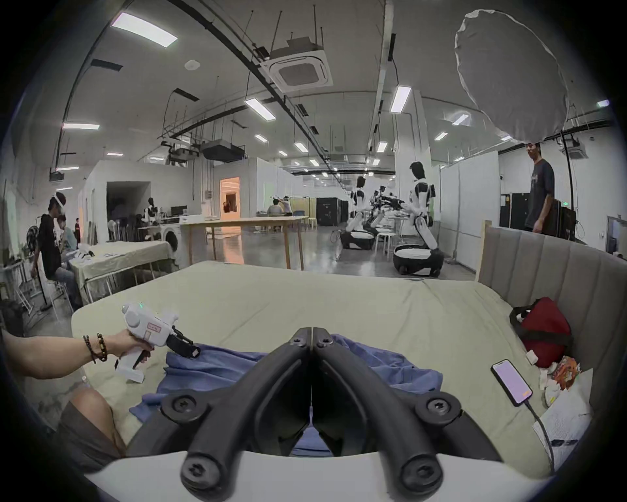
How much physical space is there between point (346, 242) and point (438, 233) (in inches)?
80.12

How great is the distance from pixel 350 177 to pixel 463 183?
622.1 cm

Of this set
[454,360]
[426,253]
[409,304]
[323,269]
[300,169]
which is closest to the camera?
[454,360]

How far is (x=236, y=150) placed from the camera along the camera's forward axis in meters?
6.18

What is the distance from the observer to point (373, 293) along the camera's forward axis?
816mm

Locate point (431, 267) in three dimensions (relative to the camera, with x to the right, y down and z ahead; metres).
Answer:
(1.535, 0.208, 2.102)

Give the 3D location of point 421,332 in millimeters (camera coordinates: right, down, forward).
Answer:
(353, 265, 504)

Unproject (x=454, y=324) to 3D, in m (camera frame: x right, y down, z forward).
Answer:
(0.505, 0.262, 0.508)

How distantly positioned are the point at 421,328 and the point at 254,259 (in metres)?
3.17

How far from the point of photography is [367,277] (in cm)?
104.6

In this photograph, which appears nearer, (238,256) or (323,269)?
(323,269)

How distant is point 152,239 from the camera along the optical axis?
2880 millimetres

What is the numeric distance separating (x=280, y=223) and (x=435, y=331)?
1.74 m

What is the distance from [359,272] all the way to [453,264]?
1.80 m

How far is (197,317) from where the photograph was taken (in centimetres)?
57.9

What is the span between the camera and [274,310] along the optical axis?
680mm

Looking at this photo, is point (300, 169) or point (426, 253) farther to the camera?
point (300, 169)

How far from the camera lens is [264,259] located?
3374 mm

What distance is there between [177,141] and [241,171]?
2954 millimetres

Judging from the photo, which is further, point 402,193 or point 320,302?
point 402,193

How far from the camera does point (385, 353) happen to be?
40.6 centimetres

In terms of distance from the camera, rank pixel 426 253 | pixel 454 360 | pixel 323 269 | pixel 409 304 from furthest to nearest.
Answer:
pixel 323 269
pixel 426 253
pixel 409 304
pixel 454 360

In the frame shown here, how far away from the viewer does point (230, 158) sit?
643.6 centimetres
